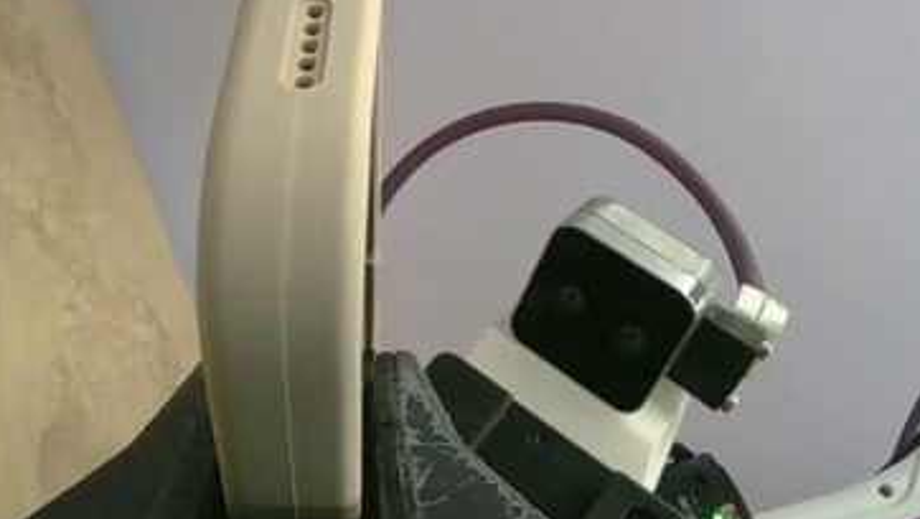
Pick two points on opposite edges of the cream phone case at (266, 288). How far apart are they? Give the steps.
Actual size ≈ 1.3 cm
Opposite edges: (199, 285), (369, 293)
Apparent size = √((369 − 199)² + (293 − 285)²) = 170 px
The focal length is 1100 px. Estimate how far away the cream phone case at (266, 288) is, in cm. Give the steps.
Distance from the camera = focal length × actual size ÷ apparent size = 1100 × 1.3 ÷ 170 = 8.4 cm
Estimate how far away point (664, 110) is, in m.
0.813
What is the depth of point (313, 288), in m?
0.081
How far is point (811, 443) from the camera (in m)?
0.784
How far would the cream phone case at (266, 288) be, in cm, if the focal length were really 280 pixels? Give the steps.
Distance from the camera = focal length × actual size ÷ apparent size = 280 × 1.3 ÷ 170 = 2.1 cm
